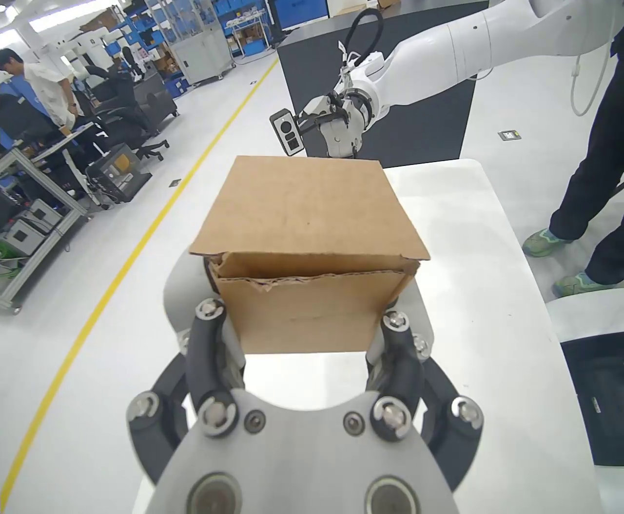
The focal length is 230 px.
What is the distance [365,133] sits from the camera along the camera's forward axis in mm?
1053

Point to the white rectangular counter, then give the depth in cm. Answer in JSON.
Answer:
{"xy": [487, 341], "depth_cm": 32.1}

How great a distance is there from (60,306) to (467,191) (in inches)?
102.61

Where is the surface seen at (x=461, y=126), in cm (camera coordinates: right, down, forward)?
(68.9, -58.1, 97.5)

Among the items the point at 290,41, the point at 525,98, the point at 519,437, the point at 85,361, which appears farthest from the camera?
the point at 525,98

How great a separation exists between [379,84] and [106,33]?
16.584 ft

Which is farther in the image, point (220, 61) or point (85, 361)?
point (220, 61)

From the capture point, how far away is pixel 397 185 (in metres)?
0.551

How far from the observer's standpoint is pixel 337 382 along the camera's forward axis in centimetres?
35.1

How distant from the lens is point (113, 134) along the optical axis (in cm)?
264.8

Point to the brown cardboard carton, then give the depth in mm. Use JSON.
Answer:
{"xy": [307, 229], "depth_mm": 90}

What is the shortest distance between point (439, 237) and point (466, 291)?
0.384ft

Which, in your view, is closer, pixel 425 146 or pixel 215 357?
pixel 215 357

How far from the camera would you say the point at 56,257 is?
2.160m

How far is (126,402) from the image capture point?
1.121 m

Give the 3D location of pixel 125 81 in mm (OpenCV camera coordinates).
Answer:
(-2204, -2195, 2647)

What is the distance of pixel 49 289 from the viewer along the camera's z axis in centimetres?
186.0

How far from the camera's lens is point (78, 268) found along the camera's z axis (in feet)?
6.305

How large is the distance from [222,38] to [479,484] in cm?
717.1
